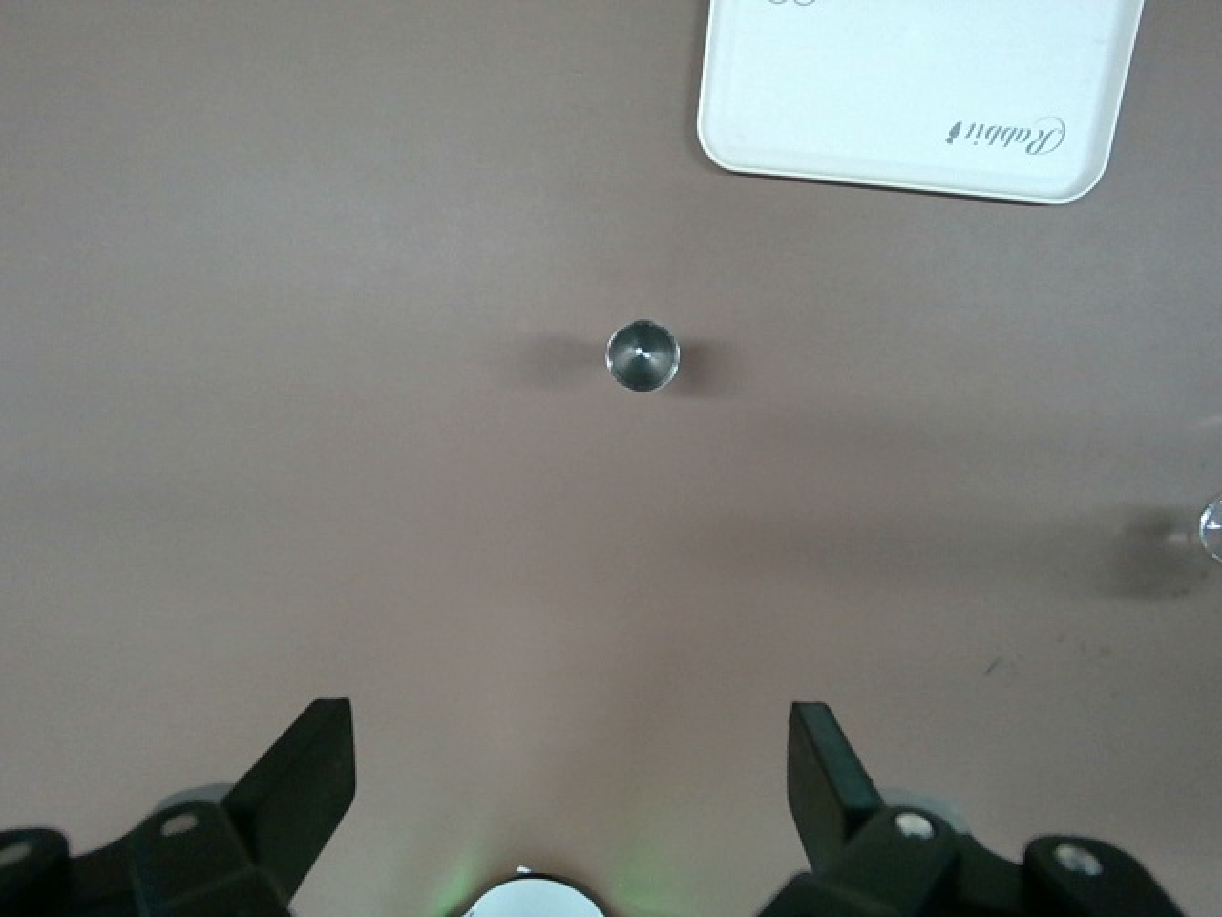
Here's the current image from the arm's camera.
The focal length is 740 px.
1. How wide is the small silvery jigger from the gripper's point of view (inches)?
2 inches wide.
2. I want to know how far the small silvery jigger located at x=642, y=358 is from the cream tray located at x=764, y=117. Give it in inches.
Approximately 8 inches.
